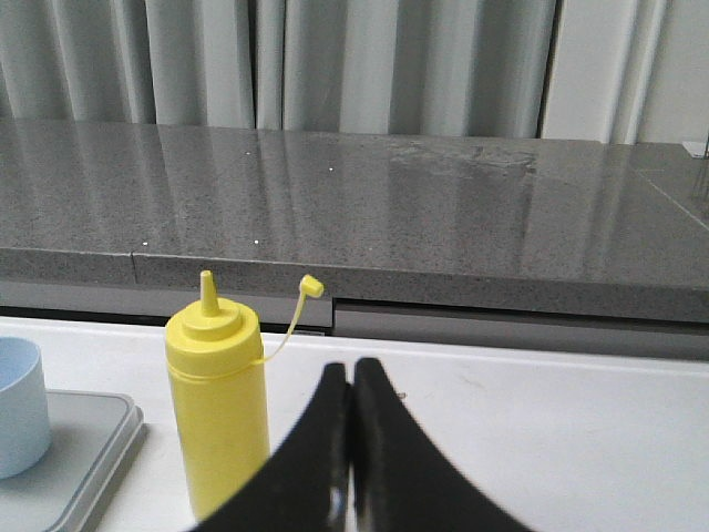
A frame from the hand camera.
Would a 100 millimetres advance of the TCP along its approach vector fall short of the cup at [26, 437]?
yes
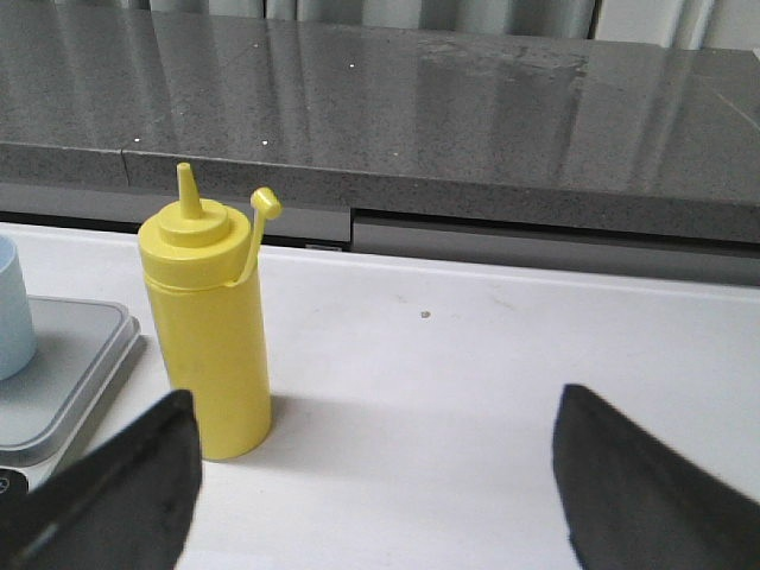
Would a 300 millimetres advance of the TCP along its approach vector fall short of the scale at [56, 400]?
no
